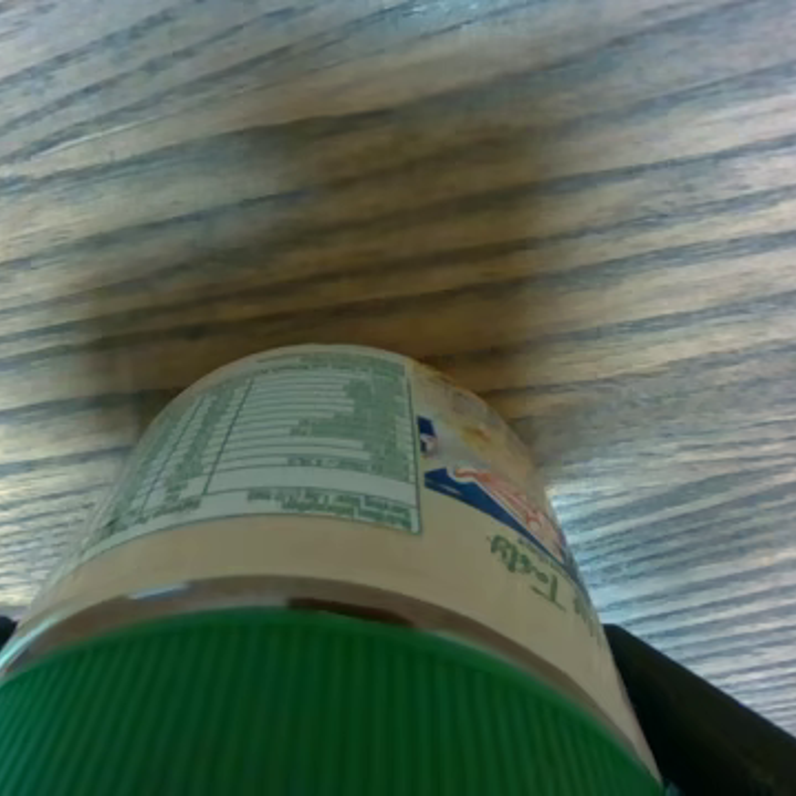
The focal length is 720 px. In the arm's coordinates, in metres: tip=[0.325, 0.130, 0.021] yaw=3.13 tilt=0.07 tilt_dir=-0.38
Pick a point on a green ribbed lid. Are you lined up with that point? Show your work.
Green ribbed lid: at (253, 699)
Spot straight below the gripper: (318, 534)
Gap right in the picture ~ -0.001 m
Gap up in the picture ~ 0.028 m, after correcting for the viewing angle (in raw pixels, the point is below the landing spot)
Picture right, in the arm's axes = (cos(yaw), sin(yaw)) = (cos(3.13), sin(3.13)) = (-1.000, 0.012)
Picture up, in the arm's axes = (-sin(yaw), cos(yaw)) = (-0.012, -1.000)
Move = gap right * picture right + gap up * picture up = -0.001 * (-1.000, 0.012) + 0.028 * (-0.012, -1.000) = (0.001, -0.028) m
New position = tip + move = (0.325, 0.130) + (0.001, -0.028) = (0.326, 0.102) m
Distance to move = sqrt(0.001**2 + (-0.028)**2) = 0.028 m
Lined up (within 0.02 m)? 0.028 >= 0.02, so no
